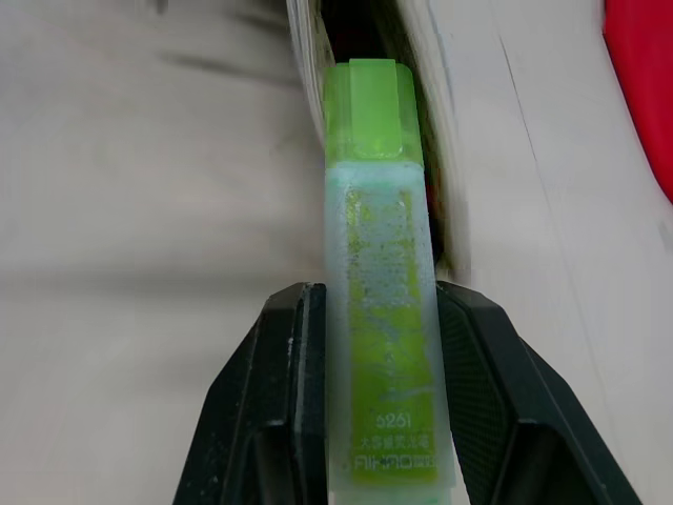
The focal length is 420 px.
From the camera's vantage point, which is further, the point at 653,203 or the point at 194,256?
the point at 653,203

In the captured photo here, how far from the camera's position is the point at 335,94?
104 millimetres

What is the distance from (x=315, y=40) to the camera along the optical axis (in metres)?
0.116

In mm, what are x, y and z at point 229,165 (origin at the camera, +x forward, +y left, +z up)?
(179, 43, 37)

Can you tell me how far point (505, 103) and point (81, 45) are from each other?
0.255 m

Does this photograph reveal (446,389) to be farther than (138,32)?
No

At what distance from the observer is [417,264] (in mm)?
88

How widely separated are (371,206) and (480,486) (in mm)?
56

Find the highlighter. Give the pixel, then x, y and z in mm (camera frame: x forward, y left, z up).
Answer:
[378,316], at (84, -10, -13)

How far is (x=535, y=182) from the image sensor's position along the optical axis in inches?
11.11

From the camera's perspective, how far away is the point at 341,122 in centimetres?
10.1

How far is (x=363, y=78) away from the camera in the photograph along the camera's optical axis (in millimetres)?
104

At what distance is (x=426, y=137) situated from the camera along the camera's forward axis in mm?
118

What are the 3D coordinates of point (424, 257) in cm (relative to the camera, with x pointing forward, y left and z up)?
(8.9, -2.0, -0.1)

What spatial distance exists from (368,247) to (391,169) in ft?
0.065

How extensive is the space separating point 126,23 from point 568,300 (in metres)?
0.288

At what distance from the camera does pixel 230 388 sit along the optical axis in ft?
0.209

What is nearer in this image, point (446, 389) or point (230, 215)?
point (446, 389)
